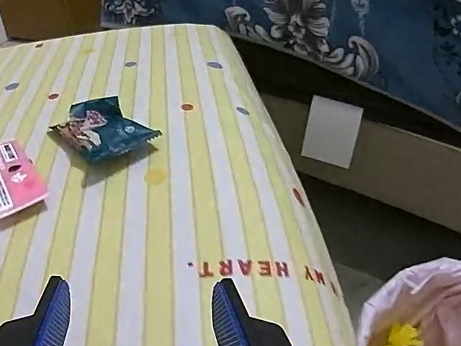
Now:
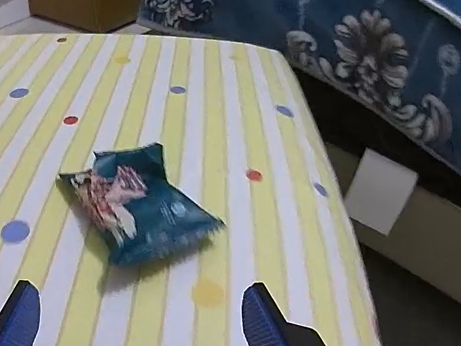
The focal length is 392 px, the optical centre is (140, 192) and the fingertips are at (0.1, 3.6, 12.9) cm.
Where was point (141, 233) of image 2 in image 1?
[104, 143]
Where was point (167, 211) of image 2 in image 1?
[122, 130]
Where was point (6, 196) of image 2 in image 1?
[13, 147]
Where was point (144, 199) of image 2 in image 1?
[105, 126]
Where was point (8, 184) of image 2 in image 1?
[13, 141]
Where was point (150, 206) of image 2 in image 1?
[110, 129]
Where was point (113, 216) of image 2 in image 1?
[85, 136]
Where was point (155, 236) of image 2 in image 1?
[114, 145]
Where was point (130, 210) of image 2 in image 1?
[96, 131]
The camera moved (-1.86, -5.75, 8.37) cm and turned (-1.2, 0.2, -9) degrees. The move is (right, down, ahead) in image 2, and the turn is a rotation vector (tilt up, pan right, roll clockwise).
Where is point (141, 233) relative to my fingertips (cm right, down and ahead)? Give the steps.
In image 1: (104, 143)
Lens distortion: small
With the camera's turn undone = (104, 143) rotated by (1.2, -0.2, 9) degrees = (111, 129)
Parallax in y = 129 - 233 = -104 px
Pixels from centre = 129 - 192 = -63 px
Depth = (focal length * move down - pixels from centre * move ahead) / parallax = (392 * (-5.75) - (-63) * 8.37) / (-104) = (-2254 - (-527.31)) / (-104) = -1726.69 / (-104) = 16.6 cm
Right of the camera = (x - centre x) * depth / focal length = (141 - 140) * 16.6 / 392 = 0.0 cm
Down from the camera = (y - centre y) * depth / focal length = (233 - 192) * 16.6 / 392 = 1.7 cm
From the fingertips = (right, down, depth) - fingertips = (0.0, 1.7, 16.6) - (0.1, 3.6, 12.9) = (-0.1, -1.9, 3.7) cm
Would the fingertips close on that exact spot? no
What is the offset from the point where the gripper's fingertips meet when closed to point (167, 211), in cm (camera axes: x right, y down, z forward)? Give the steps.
In image 1: (122, 130)
Lens distortion: small
With the camera's turn undone = (122, 130) rotated by (1.2, -0.2, 9) degrees = (131, 119)
Parallax in y = 119 - 211 = -92 px
Pixels from centre = 119 - 192 = -73 px
Depth = (focal length * move down - pixels from centre * move ahead) / parallax = (392 * (-5.75) - (-73) * 8.37) / (-92) = (-2254 - (-611.01)) / (-92) = -1642.99 / (-92) = 17.9 cm
Right of the camera = (x - centre x) * depth / focal length = (167 - 140) * 17.9 / 392 = 1.2 cm
Down from the camera = (y - centre y) * depth / focal length = (211 - 192) * 17.9 / 392 = 0.9 cm
From the fingertips = (right, down, depth) - fingertips = (1.2, 0.9, 17.9) - (0.1, 3.6, 12.9) = (1.1, -2.7, 5.0) cm
Would the fingertips close on that exact spot? no
